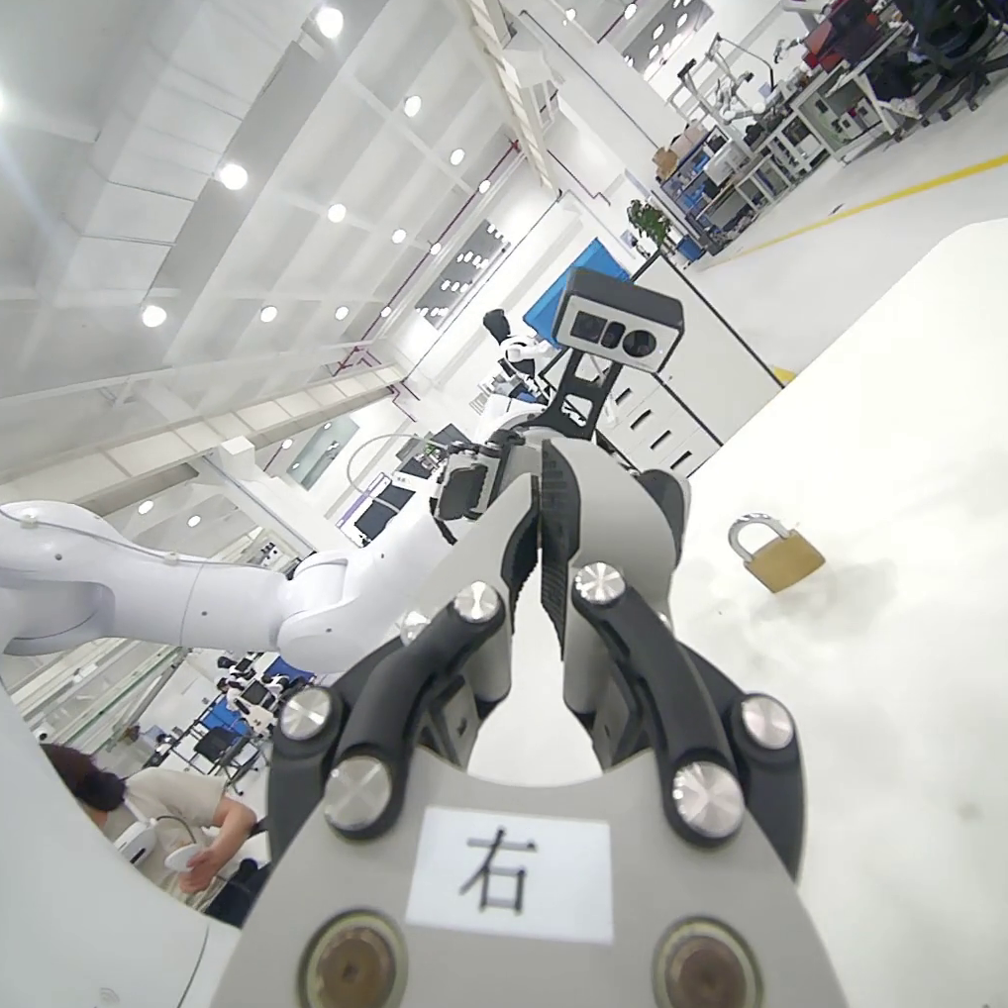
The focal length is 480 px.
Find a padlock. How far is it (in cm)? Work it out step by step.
Location: (785, 559)
Opposite edges: (751, 573), (790, 530)
Apparent span = √((790 - 751)² + (573 - 530)²) = 58 px
Actual span ≈ 4.0 cm
Depth = focal length · actual span / apparent span = 480 · 4.0 / 58 = 33.1 cm
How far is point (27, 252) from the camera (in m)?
2.571
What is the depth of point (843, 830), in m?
0.193
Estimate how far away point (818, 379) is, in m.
0.500
